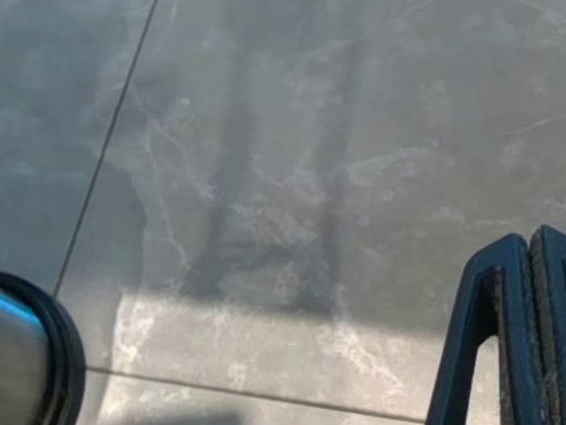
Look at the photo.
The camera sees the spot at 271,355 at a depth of 73.8 cm.
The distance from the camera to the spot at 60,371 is 76.3 cm.
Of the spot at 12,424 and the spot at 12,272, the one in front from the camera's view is the spot at 12,424.
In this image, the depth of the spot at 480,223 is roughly 72.4 cm.
